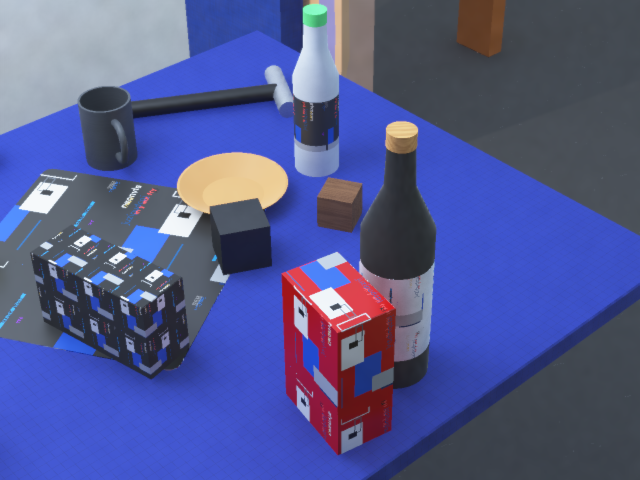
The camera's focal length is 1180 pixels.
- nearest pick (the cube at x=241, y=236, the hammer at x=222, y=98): The cube.
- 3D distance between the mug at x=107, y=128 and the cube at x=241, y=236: 0.3 m.
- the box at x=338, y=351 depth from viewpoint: 1.1 m.
